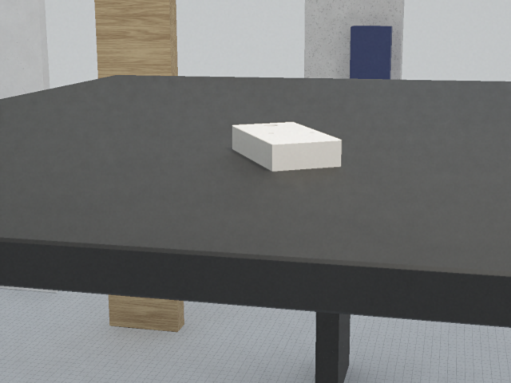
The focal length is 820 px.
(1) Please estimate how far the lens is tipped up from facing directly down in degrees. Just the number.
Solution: 77
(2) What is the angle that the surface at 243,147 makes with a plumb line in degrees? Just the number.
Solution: 0
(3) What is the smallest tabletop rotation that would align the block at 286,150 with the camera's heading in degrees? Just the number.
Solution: 18
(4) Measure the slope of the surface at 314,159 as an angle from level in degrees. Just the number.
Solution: 90
